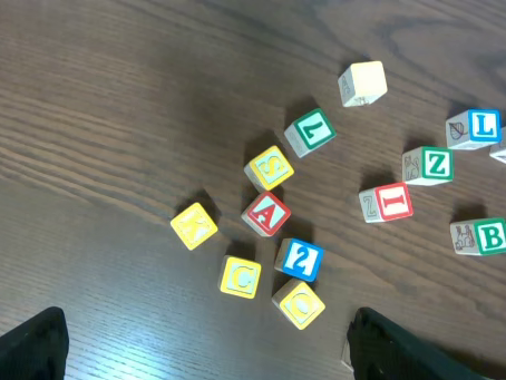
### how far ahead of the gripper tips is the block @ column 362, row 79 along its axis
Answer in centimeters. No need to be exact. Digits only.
27

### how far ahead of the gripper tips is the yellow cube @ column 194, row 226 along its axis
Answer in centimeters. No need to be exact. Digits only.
19

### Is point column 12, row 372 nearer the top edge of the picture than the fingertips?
no

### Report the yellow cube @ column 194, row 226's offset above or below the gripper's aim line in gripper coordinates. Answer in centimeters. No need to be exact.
down by 8

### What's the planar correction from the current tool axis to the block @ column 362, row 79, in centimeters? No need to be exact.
right by 14 / up by 3

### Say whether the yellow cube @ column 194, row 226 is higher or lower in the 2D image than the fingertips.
higher

